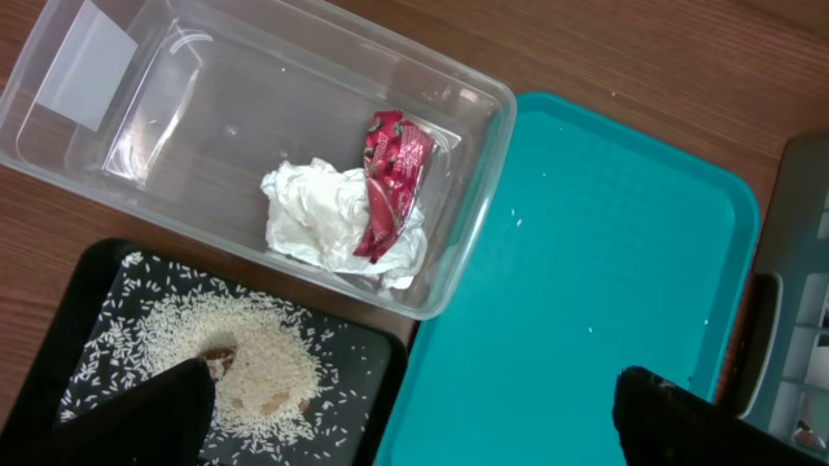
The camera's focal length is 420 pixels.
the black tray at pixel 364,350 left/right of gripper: Left
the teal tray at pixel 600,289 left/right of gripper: Right
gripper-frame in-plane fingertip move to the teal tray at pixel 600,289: 18.4 centimeters to the right, 16.2 centimeters down
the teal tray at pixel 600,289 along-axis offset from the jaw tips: 28.2 centimeters
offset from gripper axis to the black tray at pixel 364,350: 4.6 centimeters to the left, 19.1 centimeters down
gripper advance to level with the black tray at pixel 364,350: 22.7 centimeters
